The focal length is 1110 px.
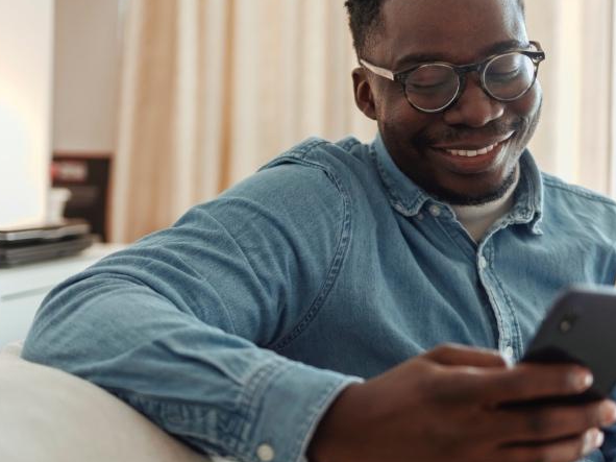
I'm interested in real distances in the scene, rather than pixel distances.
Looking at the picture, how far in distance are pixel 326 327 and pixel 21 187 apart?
5.01ft

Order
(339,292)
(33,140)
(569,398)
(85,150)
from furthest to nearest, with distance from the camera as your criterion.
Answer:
(85,150)
(33,140)
(339,292)
(569,398)

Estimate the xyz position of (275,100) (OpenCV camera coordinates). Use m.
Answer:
(-0.08, -0.34, 2.90)

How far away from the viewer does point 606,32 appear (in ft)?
8.79

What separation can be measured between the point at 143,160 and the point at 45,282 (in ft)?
2.98

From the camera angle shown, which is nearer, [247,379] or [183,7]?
[247,379]

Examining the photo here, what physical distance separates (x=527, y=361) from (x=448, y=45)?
1.96 feet

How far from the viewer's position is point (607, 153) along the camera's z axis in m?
2.67

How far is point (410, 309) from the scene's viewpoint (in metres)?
1.15

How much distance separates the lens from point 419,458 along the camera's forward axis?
0.68m

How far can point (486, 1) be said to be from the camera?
1.22m

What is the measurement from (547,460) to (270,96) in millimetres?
2305

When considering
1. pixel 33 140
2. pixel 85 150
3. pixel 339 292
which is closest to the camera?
pixel 339 292

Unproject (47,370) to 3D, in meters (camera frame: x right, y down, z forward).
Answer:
(-0.19, 0.10, 0.82)

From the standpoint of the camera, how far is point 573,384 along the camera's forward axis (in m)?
0.66

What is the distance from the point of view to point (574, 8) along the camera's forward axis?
2723 millimetres

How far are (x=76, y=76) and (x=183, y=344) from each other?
2.40 meters

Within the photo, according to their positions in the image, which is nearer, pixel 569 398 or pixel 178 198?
pixel 569 398

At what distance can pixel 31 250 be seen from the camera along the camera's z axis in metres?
2.20

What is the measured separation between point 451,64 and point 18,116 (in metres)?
1.62

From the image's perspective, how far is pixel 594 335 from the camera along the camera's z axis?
0.67 m

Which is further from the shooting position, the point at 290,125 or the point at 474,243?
the point at 290,125

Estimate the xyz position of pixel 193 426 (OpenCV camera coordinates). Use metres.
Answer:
(-0.08, 0.14, 0.81)
